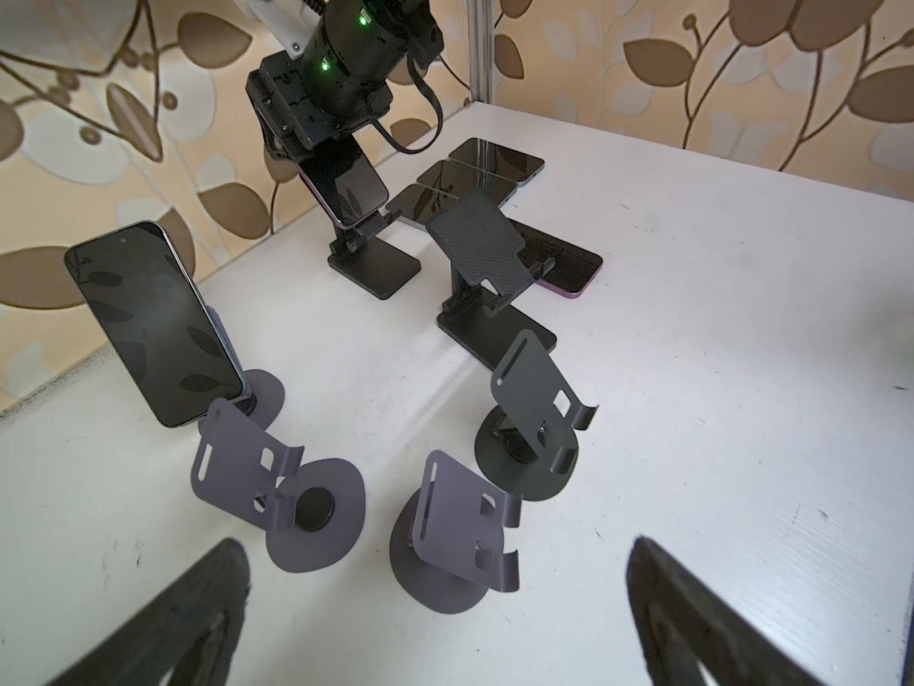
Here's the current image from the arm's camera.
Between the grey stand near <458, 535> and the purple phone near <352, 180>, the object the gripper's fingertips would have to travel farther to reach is the purple phone.
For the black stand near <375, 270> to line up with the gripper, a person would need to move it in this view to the right.
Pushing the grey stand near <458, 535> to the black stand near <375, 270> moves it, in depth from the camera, farther
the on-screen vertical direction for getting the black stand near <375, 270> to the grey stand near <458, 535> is down
